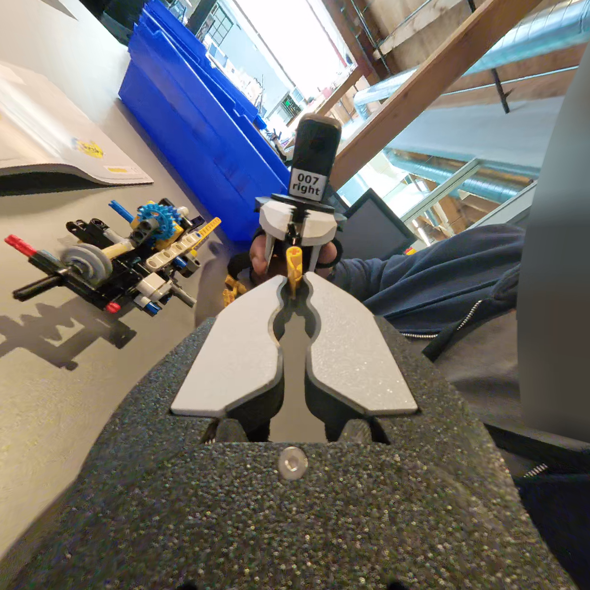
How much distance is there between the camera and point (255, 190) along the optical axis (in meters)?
0.311

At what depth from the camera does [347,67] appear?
16.244 feet

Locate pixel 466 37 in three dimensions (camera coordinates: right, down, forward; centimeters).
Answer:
(93.2, -140.5, 135.0)

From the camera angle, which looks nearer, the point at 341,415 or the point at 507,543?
the point at 507,543

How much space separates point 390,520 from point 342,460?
0.011 meters

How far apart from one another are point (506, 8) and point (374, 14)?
4.253m

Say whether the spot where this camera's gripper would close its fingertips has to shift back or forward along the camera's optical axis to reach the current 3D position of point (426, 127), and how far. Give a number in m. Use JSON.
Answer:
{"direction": "forward", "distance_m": 3.629}

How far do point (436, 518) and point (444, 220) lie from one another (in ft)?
16.678

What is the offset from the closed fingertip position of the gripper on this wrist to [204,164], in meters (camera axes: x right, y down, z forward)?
(-0.119, -0.162, 0.183)

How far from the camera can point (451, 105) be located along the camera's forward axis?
3.644 meters

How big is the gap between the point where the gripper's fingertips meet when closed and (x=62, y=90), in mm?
328

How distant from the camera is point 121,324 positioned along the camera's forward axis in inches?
5.89

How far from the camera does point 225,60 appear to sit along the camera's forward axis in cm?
482.4

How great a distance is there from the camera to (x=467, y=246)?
361mm

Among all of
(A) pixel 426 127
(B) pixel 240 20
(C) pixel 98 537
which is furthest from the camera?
(B) pixel 240 20

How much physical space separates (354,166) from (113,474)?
6.275 ft

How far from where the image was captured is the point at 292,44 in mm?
4767

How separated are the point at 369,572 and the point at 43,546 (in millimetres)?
113

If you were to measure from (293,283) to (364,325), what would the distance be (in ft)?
0.154

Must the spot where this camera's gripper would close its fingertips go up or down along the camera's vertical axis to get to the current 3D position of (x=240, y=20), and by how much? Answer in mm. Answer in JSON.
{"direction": "up", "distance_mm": 5090}

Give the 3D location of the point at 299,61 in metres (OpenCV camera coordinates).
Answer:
(0.083, -4.657, 4.933)

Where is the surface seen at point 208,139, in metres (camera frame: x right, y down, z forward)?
(-0.110, -0.198, 0.315)

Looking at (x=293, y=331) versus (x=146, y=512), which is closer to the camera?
(x=146, y=512)

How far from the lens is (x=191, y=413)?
0.207ft

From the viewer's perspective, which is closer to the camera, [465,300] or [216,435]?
[216,435]

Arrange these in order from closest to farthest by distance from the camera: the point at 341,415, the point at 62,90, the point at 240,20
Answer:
the point at 341,415 → the point at 62,90 → the point at 240,20

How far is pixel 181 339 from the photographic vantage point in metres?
0.177
